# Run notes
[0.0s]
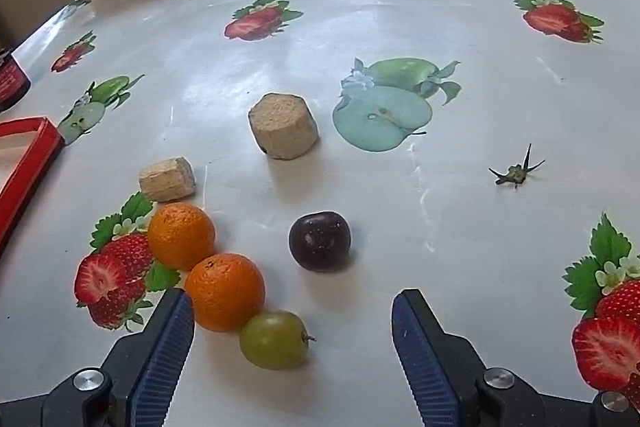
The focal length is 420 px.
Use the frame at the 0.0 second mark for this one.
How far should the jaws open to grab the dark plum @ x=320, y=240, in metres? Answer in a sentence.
I'd put it at 0.028m.

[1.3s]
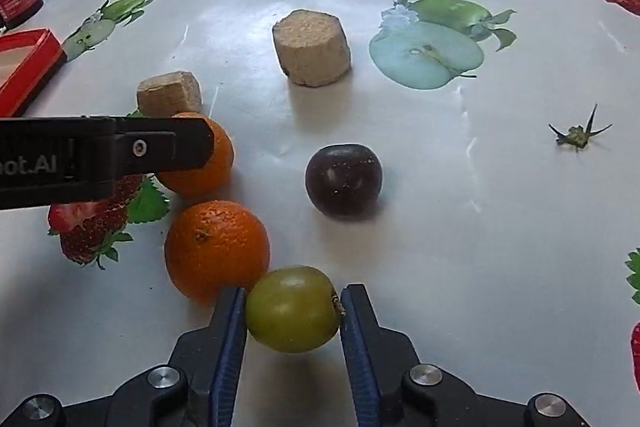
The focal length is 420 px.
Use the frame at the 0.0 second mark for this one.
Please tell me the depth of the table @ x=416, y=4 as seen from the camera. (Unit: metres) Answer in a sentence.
The camera is 0.326m from the table @ x=416, y=4.

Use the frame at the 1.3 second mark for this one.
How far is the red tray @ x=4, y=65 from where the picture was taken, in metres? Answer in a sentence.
The red tray @ x=4, y=65 sits about 0.324m away.

